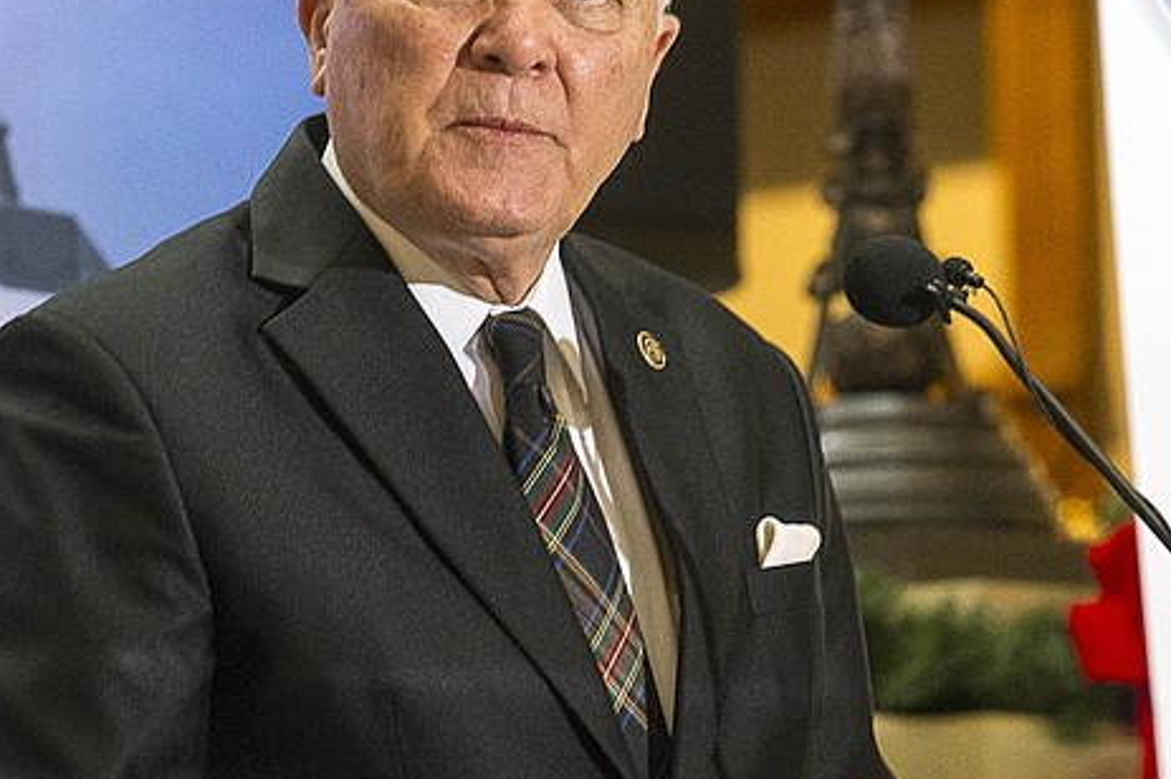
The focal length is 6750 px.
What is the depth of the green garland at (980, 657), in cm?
841.4
